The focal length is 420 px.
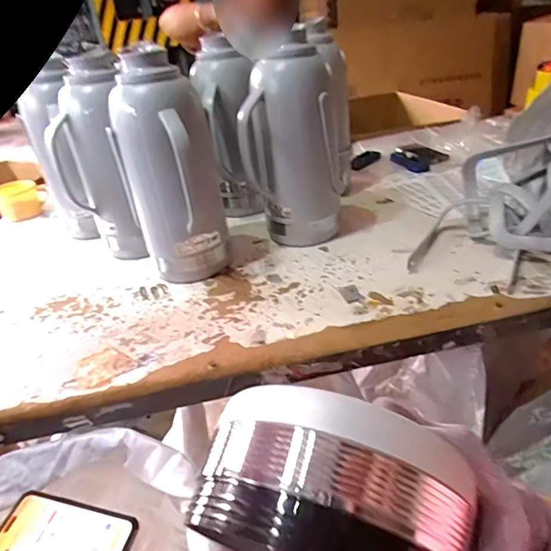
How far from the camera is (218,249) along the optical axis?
0.797 metres

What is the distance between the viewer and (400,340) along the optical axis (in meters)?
0.611

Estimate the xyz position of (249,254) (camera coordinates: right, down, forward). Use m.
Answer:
(-0.053, -0.042, 0.867)

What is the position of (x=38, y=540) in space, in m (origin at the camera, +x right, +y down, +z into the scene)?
(-0.276, 0.309, 0.492)

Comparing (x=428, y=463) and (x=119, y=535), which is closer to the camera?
(x=428, y=463)

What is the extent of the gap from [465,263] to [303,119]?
37.9cm

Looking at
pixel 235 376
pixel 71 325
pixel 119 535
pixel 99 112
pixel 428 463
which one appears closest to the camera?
pixel 428 463

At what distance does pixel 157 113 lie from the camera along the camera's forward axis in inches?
25.08

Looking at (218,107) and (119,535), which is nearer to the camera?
(119,535)

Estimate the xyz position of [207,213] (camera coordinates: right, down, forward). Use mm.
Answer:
(-120, -110, 746)

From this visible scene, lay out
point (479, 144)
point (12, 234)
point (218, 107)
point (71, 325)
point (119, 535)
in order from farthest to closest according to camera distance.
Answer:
point (479, 144), point (12, 234), point (218, 107), point (71, 325), point (119, 535)

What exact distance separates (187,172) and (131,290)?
0.881 feet

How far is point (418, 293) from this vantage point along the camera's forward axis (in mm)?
686

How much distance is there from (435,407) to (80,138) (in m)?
0.825

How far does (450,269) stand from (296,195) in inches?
12.12

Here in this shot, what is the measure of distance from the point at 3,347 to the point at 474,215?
2.955 feet

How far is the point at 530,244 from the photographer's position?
71.5 cm

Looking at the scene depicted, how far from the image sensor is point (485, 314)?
633mm

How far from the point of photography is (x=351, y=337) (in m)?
0.619

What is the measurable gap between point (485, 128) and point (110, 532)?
135.6 cm

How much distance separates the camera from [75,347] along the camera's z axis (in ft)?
2.152

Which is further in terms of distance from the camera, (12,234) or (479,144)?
(479,144)

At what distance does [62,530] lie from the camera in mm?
501
